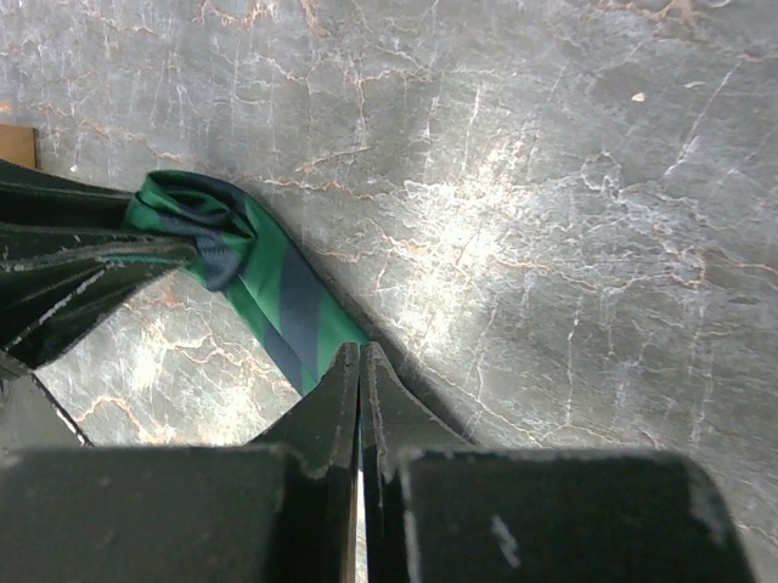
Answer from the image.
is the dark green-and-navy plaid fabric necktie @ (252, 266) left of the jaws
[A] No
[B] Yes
[B] Yes
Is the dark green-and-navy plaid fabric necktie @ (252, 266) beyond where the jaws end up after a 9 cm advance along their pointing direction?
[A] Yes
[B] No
[B] No
